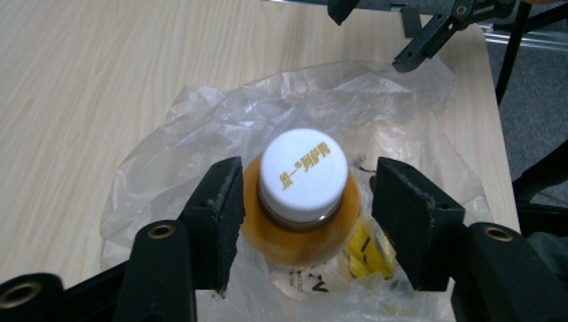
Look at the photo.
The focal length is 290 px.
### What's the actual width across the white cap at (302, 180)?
about 2.5 cm

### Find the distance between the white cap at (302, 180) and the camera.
about 9.1 cm

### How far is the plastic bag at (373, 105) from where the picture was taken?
about 27.0 cm

